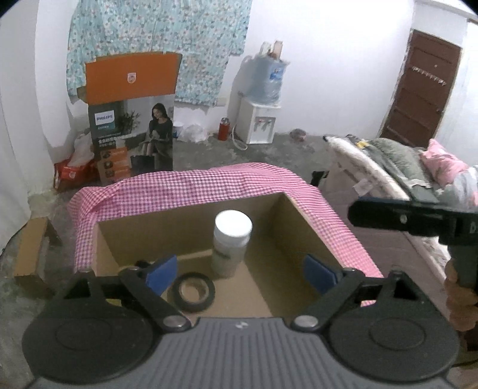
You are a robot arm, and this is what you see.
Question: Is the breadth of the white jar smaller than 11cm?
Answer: Yes.

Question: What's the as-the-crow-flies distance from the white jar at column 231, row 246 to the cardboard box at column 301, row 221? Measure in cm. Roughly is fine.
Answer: 12

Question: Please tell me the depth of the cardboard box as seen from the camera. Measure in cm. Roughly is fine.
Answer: 34

